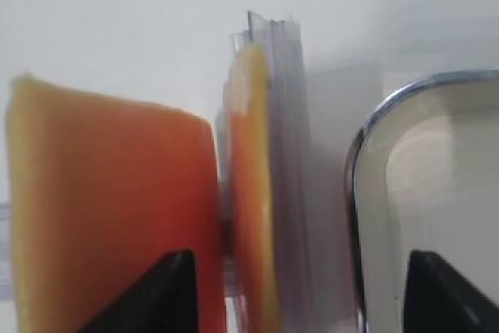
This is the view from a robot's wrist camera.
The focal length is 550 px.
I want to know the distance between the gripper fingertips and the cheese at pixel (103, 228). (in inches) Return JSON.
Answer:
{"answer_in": 1.7}
